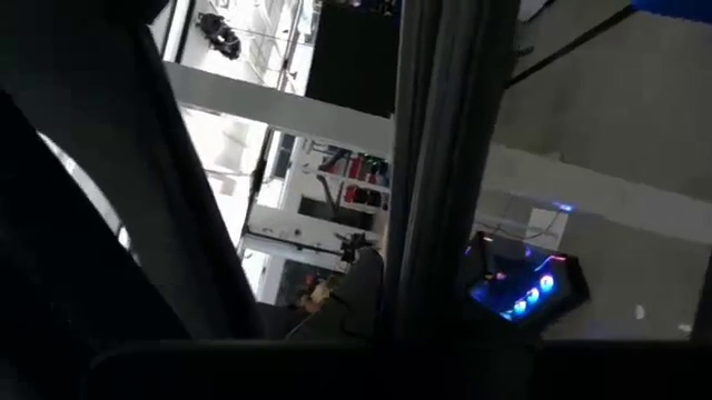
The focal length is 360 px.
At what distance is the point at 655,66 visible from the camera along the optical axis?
5.553ft

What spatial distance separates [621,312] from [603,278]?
190mm

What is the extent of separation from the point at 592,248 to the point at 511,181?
1.944 meters

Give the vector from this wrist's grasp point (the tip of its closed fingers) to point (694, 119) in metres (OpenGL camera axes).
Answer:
(1.339, 0.359, -1.320)

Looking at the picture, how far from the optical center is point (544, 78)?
271.8 cm

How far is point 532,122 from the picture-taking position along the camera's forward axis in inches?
107.81

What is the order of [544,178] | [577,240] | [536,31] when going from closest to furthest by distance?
[544,178]
[577,240]
[536,31]

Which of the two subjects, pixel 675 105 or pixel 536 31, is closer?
pixel 675 105

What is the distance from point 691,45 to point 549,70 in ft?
3.930

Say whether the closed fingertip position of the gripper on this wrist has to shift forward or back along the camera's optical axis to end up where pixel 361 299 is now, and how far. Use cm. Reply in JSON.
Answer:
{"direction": "back", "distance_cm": 3.7}

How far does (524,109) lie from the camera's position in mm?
2915

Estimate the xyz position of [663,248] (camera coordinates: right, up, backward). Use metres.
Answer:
(1.237, -0.180, -1.443)

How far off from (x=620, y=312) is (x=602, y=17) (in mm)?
1786

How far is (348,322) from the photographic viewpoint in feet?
0.206

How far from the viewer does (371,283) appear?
0.080 metres

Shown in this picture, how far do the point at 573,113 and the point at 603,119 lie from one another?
0.309m

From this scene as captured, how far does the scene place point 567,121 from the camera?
2.282 meters

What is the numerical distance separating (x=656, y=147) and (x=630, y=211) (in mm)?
1766

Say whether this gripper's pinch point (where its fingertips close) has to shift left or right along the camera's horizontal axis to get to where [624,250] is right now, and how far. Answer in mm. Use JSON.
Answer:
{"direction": "right", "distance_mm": 1200}

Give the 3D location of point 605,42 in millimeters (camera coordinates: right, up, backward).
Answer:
(1461, 955, -2104)

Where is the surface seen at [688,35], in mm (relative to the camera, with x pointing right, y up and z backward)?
(1441, 740, -1562)

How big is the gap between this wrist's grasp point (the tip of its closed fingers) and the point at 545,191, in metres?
0.172

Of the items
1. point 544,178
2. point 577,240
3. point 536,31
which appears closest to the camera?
point 544,178

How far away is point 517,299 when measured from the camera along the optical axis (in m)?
1.997

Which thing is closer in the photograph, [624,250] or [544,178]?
[544,178]

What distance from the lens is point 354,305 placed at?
0.069 m
